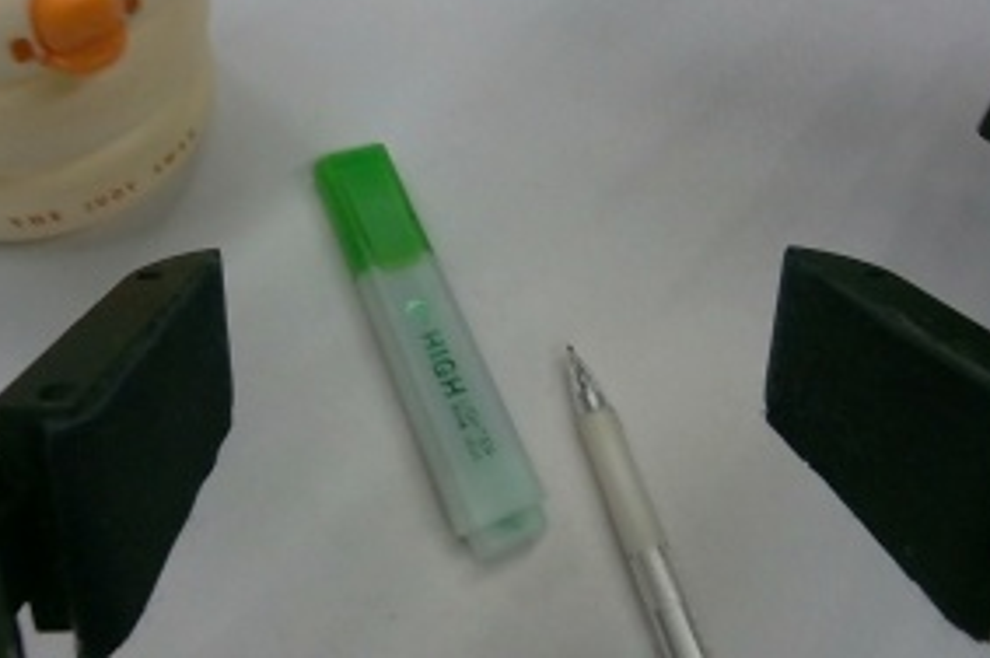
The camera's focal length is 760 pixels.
Give me the longest visible dimension of the highlighter. Measure in mm. -> Roughly 120 mm.
Test: the highlighter width greater than 47 mm? Return a boolean. -> False
